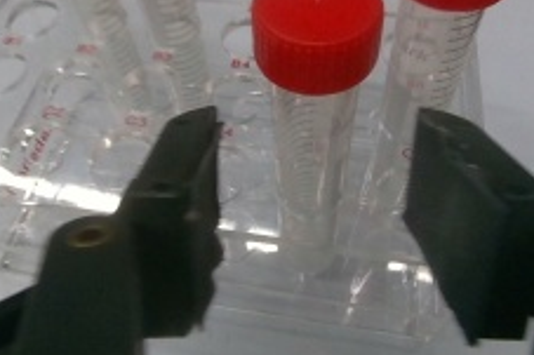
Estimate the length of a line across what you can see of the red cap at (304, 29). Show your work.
Actual span ≈ 2.0 cm
Endpoints: (252, 29), (379, 29)
Apparent span = 379 − 252 = 127 px
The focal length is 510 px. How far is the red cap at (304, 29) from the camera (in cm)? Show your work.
Depth = focal length × actual span / apparent span = 510 × 2.0 / 127 = 8.0 cm
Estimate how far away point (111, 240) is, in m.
0.067
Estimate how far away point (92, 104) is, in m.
0.145
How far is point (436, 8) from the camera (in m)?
0.092
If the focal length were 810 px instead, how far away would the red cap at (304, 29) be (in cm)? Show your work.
Depth = focal length × actual span / apparent span = 810 × 2.0 / 127 = 12.8 cm
